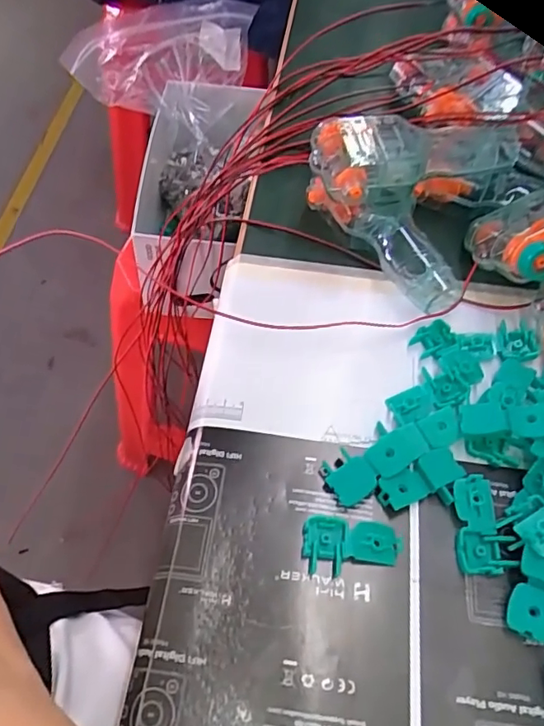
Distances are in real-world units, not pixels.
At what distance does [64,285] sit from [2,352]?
0.191 meters

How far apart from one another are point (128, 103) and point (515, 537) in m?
0.537

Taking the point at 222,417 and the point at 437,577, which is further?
the point at 222,417

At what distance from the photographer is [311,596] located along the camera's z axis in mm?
243

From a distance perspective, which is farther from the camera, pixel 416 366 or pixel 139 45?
pixel 139 45

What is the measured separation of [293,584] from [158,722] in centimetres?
7.5

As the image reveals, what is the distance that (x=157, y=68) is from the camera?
555 millimetres

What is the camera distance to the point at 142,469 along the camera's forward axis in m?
1.018

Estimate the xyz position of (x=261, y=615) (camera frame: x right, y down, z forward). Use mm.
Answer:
(-4, 109, 238)

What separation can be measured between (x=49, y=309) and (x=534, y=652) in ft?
3.866

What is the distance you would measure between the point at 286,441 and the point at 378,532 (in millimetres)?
63

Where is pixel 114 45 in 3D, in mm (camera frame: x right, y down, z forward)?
(-148, -298, 516)

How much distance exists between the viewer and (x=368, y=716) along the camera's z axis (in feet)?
0.718

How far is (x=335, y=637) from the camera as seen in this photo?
0.235 metres

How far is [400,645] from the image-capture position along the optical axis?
233 mm

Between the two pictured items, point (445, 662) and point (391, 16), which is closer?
point (445, 662)

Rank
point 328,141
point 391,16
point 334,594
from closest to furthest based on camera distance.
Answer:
point 334,594 < point 328,141 < point 391,16

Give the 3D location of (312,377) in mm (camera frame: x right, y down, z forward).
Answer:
(24, 9, 326)

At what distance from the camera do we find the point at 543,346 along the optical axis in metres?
0.307

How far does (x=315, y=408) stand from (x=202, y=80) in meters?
0.437

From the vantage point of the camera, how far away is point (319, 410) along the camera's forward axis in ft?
1.110

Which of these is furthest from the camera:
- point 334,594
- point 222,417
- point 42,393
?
point 42,393

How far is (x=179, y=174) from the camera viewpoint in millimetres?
618
